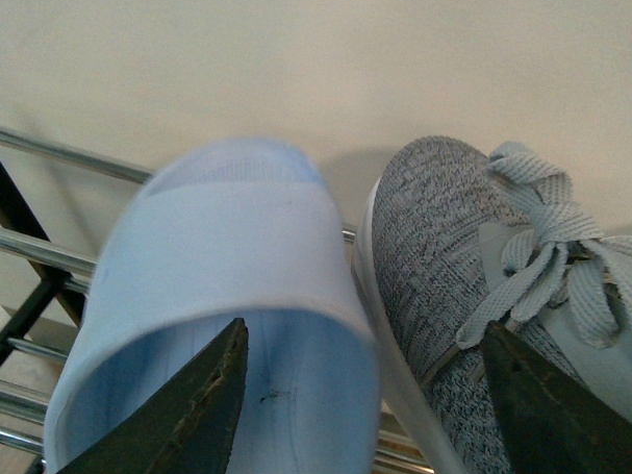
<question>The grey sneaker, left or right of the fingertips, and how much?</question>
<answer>1.1 inches to the right</answer>
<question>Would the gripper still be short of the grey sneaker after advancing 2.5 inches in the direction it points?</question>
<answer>Nope</answer>
